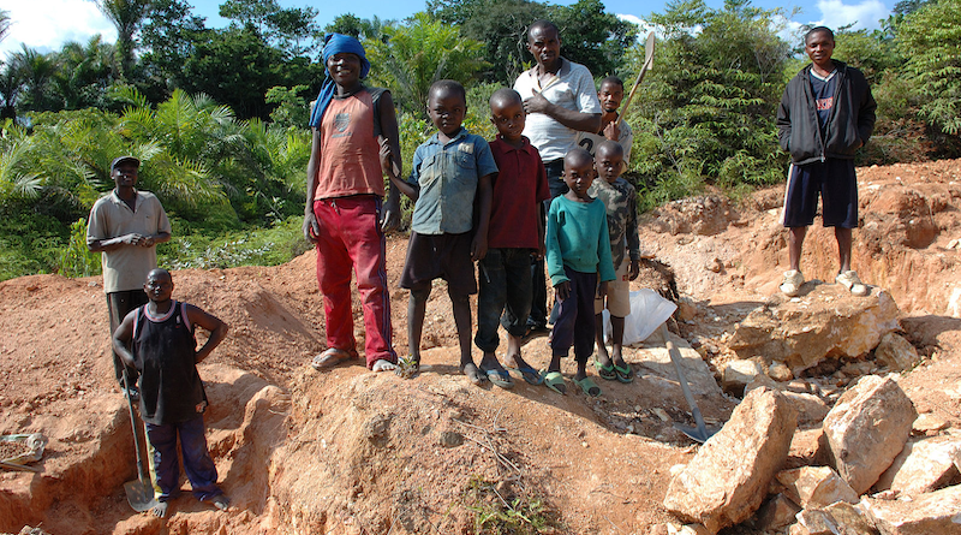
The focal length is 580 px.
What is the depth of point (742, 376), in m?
4.207
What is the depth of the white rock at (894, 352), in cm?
441.4
